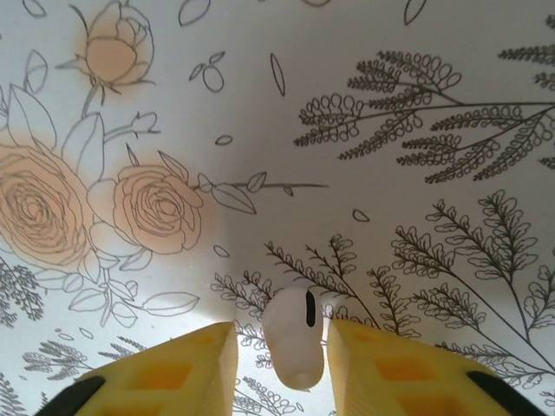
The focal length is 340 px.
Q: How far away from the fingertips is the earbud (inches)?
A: 0.4
